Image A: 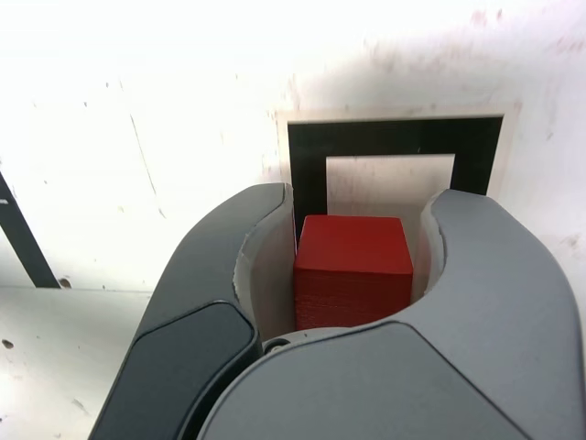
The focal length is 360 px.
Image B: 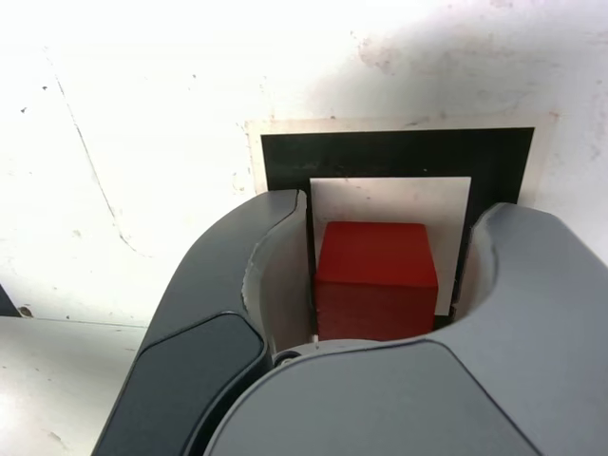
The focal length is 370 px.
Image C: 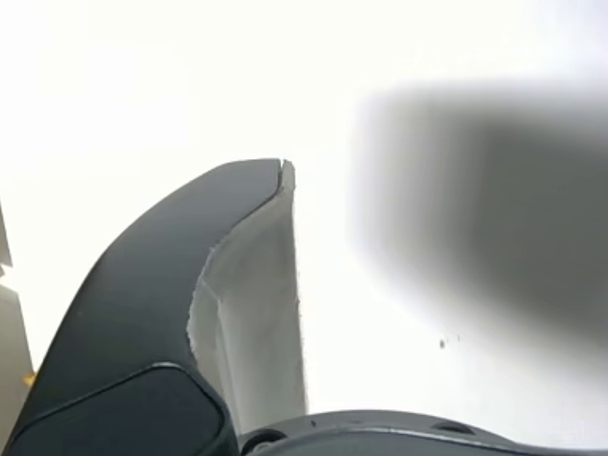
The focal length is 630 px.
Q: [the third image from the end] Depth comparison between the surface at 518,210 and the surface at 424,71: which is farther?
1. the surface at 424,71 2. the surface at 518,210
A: 2.
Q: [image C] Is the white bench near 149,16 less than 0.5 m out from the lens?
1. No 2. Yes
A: 2.
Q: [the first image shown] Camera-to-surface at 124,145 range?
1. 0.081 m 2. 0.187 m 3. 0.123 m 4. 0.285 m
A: 2.
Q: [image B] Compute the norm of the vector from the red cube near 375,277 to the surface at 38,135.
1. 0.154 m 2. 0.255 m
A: 1.
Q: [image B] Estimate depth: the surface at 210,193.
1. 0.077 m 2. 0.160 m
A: 2.
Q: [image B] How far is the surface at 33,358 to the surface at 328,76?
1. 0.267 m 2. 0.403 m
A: 1.
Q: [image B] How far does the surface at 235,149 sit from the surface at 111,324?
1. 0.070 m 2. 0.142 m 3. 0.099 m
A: 2.
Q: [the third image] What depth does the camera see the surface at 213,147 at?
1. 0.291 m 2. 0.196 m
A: 1.
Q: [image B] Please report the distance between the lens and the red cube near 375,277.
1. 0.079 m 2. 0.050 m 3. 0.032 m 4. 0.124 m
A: 4.
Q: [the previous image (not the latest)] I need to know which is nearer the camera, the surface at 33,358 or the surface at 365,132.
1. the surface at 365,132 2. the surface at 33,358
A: 1.
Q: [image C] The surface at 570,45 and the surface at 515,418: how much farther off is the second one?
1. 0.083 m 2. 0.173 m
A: 1.
